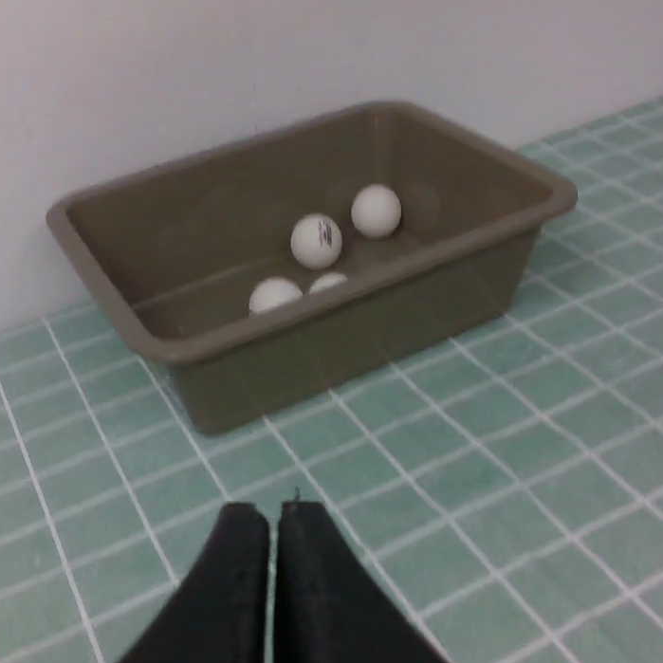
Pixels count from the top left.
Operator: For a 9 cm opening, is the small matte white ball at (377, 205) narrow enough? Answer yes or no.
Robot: Yes.
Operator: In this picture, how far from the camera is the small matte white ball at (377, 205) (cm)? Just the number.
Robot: 66.9
